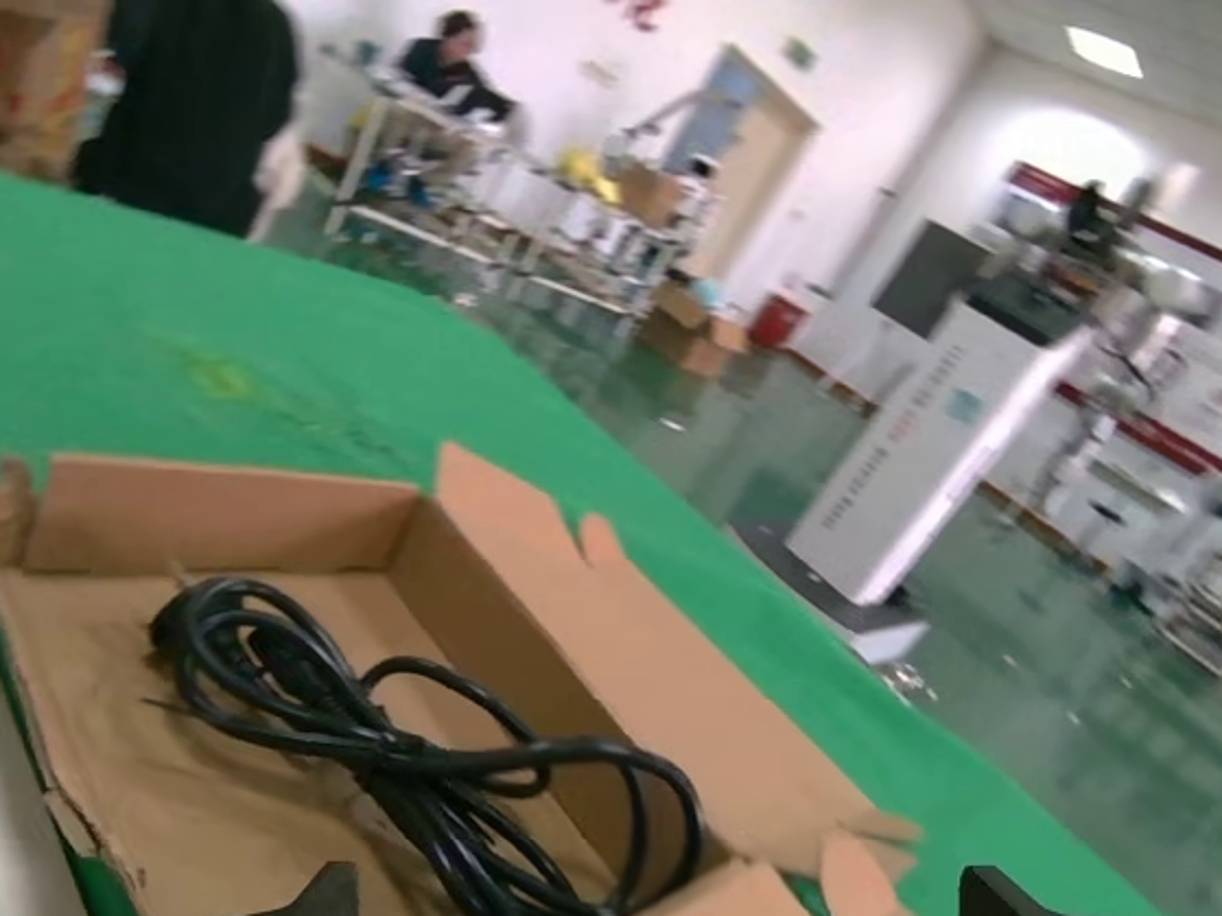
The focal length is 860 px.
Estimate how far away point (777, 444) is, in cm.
484.1
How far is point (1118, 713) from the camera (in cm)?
385.7
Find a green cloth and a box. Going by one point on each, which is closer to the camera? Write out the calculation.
Green cloth: pixel (62, 322), depth ≈ 51.0 cm
Box: pixel (700, 339), depth ≈ 544.1 cm
Comparison: 51.0 < 544.1
Answer: green cloth
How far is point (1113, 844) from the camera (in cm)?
271.8
